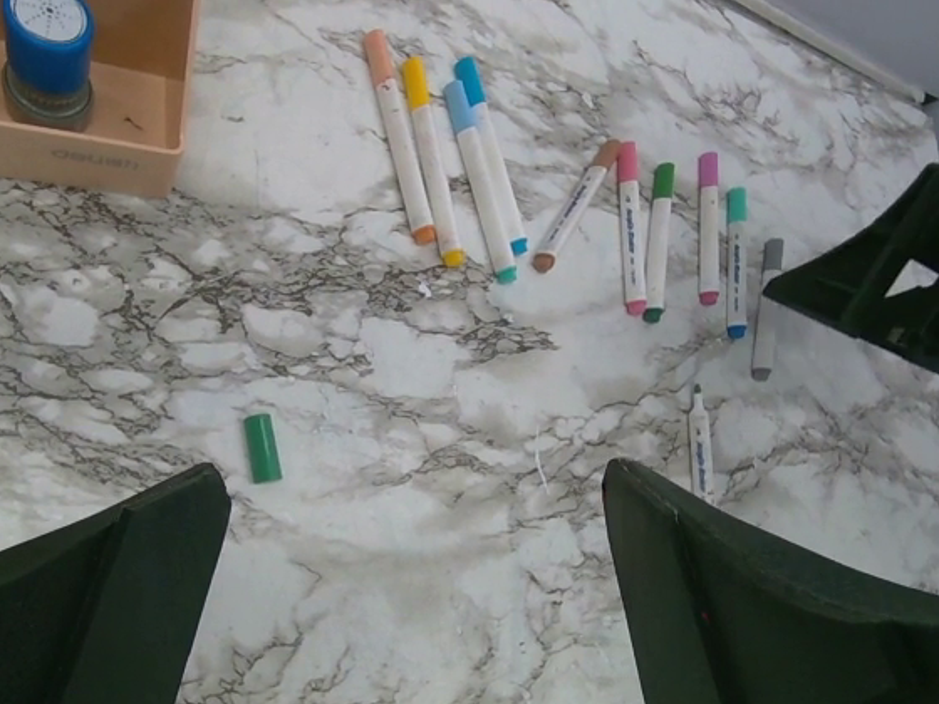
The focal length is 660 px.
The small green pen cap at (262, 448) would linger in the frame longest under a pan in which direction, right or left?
left

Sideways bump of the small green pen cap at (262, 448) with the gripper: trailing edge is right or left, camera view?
right

